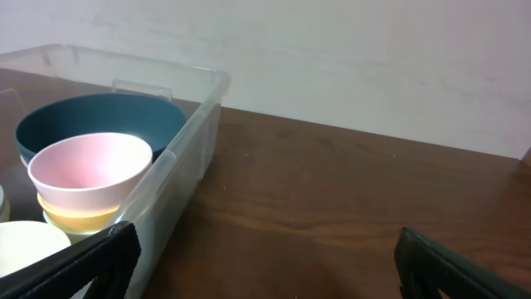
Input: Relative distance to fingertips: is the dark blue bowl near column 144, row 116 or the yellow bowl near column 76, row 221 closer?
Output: yellow bowl
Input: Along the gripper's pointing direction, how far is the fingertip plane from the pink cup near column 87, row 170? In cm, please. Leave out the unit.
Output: 11.3
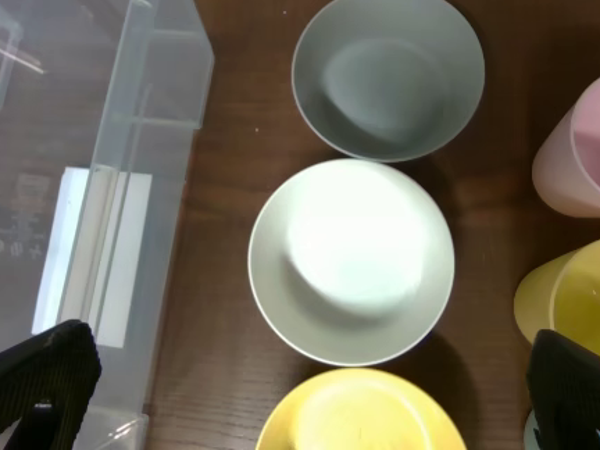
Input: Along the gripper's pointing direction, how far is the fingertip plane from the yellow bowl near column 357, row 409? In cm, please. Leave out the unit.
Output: 13.3
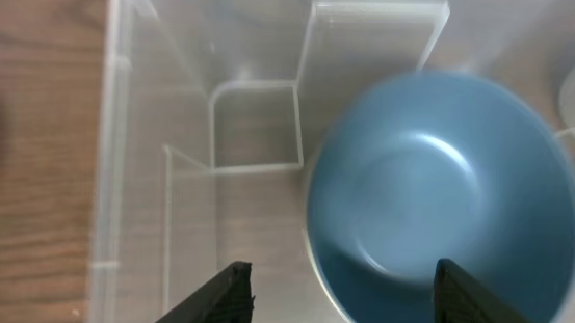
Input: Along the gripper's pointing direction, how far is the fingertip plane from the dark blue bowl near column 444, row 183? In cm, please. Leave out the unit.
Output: 14.9
